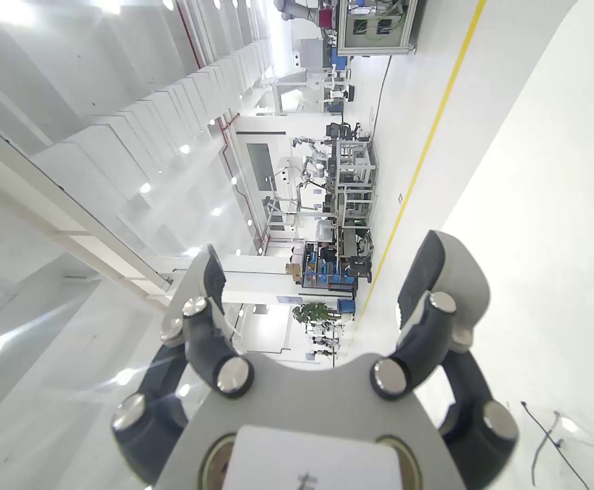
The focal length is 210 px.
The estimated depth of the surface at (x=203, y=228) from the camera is 542 centimeters.
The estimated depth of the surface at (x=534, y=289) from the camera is 32 centimeters.
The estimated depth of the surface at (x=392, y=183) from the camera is 305 centimeters.
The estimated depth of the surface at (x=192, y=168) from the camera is 455 centimeters.
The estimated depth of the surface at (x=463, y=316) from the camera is 8 centimeters.
